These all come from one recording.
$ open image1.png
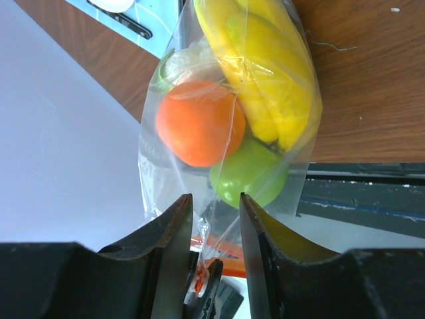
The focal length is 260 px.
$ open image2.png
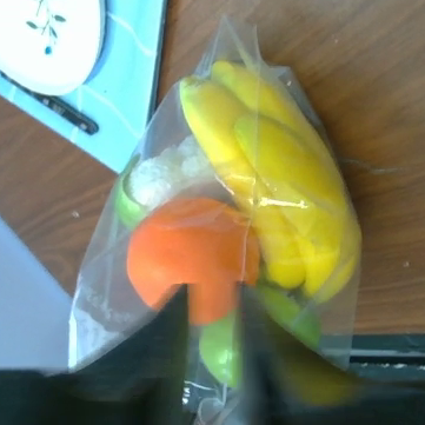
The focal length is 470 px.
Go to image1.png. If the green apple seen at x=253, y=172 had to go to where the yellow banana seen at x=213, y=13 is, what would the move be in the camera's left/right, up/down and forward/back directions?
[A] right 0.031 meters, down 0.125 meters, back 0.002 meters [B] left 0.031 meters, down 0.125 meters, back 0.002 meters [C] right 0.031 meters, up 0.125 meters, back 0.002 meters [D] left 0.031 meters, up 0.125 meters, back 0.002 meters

[D]

